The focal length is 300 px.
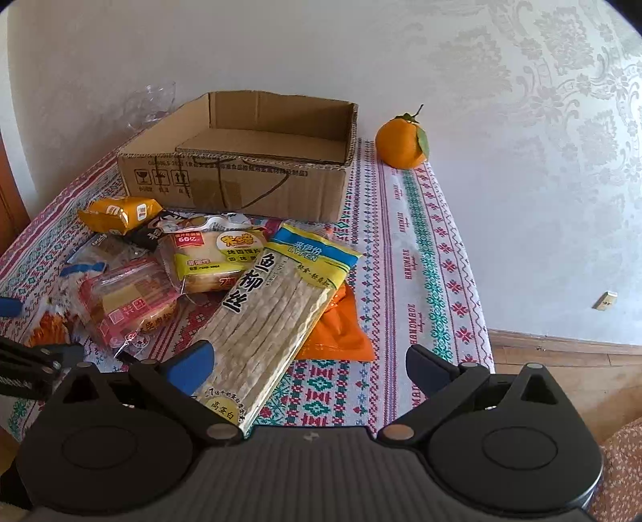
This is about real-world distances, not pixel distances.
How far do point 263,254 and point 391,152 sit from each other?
0.301m

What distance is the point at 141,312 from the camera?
17.9cm

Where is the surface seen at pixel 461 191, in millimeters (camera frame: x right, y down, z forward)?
(303, -168, 530)

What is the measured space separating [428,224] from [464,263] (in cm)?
6.7

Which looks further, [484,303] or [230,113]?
[484,303]

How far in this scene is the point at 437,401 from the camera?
0.219ft

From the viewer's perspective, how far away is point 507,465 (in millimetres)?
38

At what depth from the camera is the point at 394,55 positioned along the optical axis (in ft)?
1.231

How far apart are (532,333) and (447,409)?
1.071m

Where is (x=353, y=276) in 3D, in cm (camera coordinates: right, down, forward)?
(3.8, 0.1, 25.9)

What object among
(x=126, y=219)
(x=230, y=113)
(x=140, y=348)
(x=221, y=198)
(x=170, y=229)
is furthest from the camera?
(x=230, y=113)

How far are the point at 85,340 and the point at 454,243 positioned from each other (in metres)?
0.373

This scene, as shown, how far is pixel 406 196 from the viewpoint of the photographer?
374 mm

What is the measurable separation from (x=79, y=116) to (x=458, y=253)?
0.821 m

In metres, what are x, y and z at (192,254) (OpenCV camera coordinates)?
(-0.087, -0.015, 0.209)

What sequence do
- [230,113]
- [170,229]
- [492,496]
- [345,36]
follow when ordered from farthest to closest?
[230,113], [345,36], [170,229], [492,496]

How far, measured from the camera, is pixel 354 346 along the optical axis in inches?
7.73

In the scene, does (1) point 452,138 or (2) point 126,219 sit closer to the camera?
(2) point 126,219

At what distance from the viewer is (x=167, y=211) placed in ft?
0.919

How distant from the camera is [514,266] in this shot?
635 mm

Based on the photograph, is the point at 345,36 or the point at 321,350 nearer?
the point at 321,350

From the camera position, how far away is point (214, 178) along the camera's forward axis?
0.263 metres

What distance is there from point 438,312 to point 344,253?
0.325 ft
